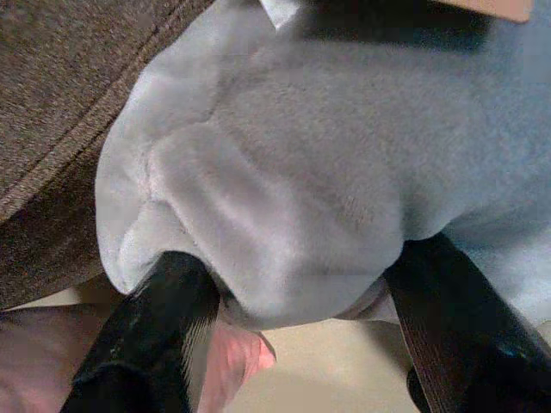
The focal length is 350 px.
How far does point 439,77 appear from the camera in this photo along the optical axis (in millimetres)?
64

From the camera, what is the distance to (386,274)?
8.3cm

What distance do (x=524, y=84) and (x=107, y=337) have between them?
0.287 ft

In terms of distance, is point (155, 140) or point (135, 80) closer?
point (155, 140)

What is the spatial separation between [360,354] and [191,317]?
408 mm

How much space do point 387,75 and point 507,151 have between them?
0.027m

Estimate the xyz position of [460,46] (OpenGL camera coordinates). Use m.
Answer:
(0.033, 0.029, -0.062)

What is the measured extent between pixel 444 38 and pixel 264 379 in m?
0.472

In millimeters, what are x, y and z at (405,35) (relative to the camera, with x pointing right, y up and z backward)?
(23, 31, -63)

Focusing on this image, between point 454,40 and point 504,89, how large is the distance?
0.044 feet

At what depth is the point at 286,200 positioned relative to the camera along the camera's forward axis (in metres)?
0.069

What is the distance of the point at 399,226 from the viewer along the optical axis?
0.231ft

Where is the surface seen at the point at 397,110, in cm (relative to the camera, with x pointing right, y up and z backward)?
(2.3, 1.8, -6.6)

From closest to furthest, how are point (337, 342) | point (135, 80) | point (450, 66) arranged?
1. point (450, 66)
2. point (135, 80)
3. point (337, 342)

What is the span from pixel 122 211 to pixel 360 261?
2.29 inches

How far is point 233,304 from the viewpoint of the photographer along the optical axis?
0.248 ft

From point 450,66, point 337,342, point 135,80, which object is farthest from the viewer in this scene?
point 337,342

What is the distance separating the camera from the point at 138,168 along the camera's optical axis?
0.085 m

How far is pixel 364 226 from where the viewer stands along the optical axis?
69 mm

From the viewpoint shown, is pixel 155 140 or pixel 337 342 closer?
pixel 155 140

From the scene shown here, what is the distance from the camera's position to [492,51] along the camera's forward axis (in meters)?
0.062

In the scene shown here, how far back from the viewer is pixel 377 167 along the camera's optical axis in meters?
0.067
